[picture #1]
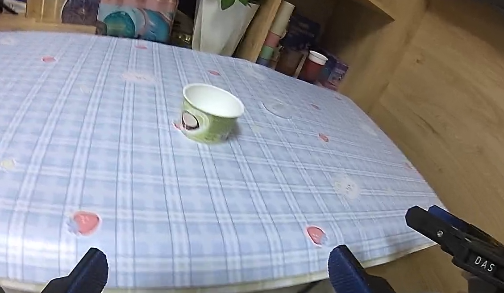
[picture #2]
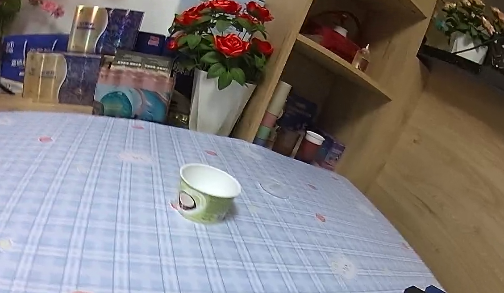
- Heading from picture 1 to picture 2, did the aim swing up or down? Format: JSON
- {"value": "up"}
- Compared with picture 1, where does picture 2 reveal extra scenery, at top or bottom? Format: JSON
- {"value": "top"}
